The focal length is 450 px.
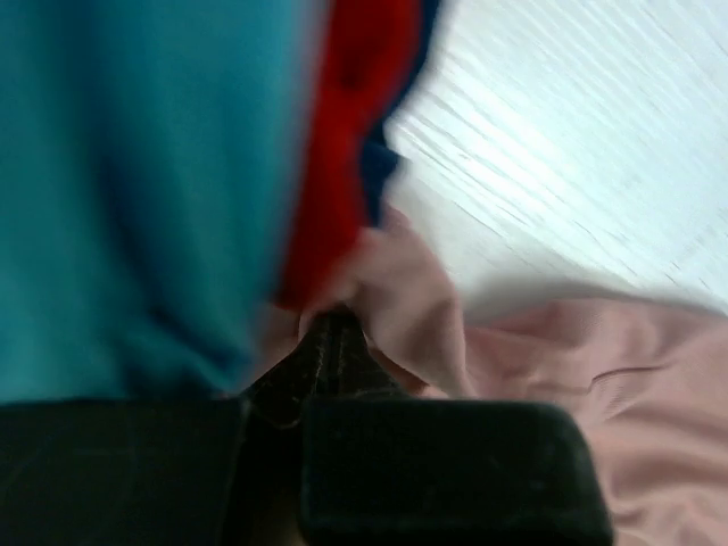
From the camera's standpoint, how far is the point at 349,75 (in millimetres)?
114

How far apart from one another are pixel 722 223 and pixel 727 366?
57 mm

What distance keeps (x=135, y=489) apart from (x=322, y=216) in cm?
10.3

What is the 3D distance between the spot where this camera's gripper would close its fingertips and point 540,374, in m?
0.071

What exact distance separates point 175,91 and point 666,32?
0.131 meters

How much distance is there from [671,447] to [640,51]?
0.152m

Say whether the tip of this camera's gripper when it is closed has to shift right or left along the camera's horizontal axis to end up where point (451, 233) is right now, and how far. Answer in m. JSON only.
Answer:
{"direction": "right", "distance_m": 0.035}

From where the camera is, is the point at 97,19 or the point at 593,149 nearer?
the point at 97,19

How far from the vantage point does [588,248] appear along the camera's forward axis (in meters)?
0.146

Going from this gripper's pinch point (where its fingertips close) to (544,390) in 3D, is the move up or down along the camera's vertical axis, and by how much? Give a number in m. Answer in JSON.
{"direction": "down", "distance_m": 0.023}

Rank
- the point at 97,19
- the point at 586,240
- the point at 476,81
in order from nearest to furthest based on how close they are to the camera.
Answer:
the point at 97,19 < the point at 476,81 < the point at 586,240

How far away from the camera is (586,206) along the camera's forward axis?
139 mm

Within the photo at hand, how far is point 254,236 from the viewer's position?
13.0cm

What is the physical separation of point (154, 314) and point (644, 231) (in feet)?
0.521

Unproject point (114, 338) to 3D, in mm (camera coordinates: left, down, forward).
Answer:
(75, 19, 139)

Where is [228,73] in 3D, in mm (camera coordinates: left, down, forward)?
(32, -51, 111)

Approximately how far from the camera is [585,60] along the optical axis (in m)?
0.122

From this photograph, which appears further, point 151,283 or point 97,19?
point 151,283

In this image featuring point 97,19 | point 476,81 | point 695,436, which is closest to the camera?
point 97,19

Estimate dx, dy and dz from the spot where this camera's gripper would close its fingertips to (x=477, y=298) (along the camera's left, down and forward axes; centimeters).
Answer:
(-4.6, -1.0, 0.1)

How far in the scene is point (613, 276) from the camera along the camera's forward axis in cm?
15.1

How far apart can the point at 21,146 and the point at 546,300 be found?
16.1 centimetres

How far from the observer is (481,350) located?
0.152 metres

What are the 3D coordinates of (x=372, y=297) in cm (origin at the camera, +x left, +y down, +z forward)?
(-0.5, 0.6, 13.9)

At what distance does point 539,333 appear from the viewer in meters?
0.151

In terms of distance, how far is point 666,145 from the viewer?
0.133 m

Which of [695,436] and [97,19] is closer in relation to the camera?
[97,19]
